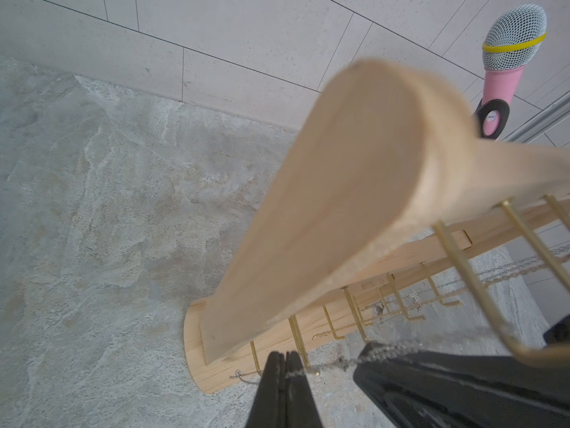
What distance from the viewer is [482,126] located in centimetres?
31.3

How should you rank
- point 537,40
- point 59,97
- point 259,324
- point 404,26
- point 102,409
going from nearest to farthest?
point 259,324, point 102,409, point 537,40, point 59,97, point 404,26

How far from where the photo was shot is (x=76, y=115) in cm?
32.3

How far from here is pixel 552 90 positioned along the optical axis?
510 mm

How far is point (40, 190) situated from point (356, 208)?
0.359 metres

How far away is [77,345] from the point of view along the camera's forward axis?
21.3 centimetres

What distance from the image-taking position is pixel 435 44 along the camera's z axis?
0.409 meters

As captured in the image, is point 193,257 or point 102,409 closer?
point 102,409

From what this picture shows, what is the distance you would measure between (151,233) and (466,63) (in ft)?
1.905

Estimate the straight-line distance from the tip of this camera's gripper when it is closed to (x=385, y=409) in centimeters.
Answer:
5.3

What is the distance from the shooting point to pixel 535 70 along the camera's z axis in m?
0.470

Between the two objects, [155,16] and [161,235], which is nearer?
[161,235]

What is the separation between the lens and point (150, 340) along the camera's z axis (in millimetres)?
234

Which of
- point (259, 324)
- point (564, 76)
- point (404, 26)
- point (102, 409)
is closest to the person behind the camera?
point (259, 324)

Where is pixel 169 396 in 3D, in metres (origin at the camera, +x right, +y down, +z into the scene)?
(-0.109, 0.160, 0.218)

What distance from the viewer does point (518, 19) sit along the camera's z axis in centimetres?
24.6

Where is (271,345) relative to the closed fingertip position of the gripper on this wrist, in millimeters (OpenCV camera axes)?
(-15, 82, 166)

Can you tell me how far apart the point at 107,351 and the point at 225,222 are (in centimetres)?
17.4

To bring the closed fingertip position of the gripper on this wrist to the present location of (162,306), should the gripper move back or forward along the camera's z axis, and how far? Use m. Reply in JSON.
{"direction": "forward", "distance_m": 0.159}

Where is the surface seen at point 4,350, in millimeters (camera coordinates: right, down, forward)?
(-233, 106, 195)

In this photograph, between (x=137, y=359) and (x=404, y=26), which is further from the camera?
(x=404, y=26)

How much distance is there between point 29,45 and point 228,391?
1.598 feet

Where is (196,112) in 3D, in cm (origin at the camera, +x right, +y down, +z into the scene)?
(-14.8, -15.6, 40.4)

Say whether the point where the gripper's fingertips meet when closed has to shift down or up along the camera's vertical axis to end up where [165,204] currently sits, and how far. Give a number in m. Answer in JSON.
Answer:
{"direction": "up", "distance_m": 0.065}

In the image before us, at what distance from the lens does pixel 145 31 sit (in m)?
0.348

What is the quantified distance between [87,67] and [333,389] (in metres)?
0.534

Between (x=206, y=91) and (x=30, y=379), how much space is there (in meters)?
0.405
